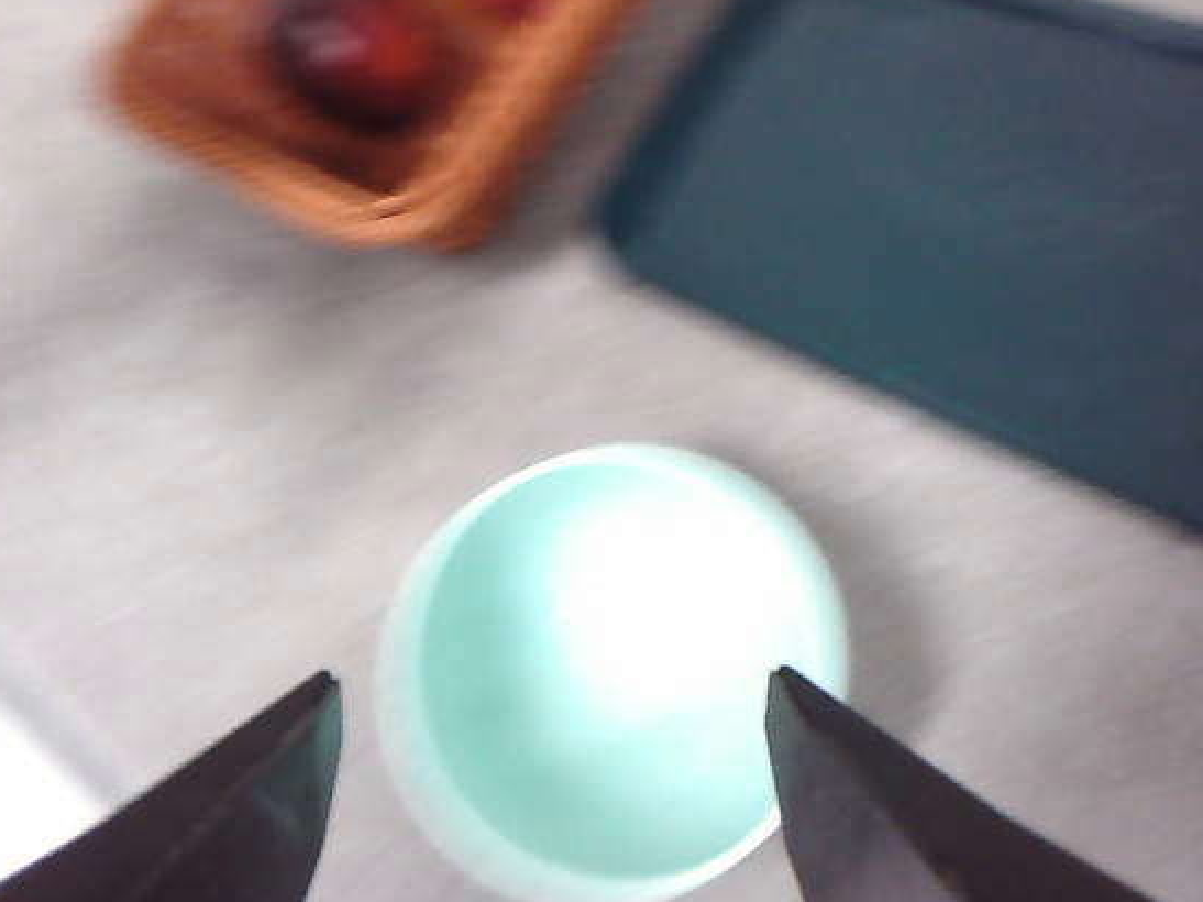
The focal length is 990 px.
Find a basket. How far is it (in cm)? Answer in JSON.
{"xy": [414, 194], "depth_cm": 32.7}
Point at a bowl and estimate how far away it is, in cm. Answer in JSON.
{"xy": [612, 678], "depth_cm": 31.1}
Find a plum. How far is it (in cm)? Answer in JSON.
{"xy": [359, 51], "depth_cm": 37.9}
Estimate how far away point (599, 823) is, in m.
0.271
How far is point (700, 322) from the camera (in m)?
0.347
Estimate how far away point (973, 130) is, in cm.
33.7
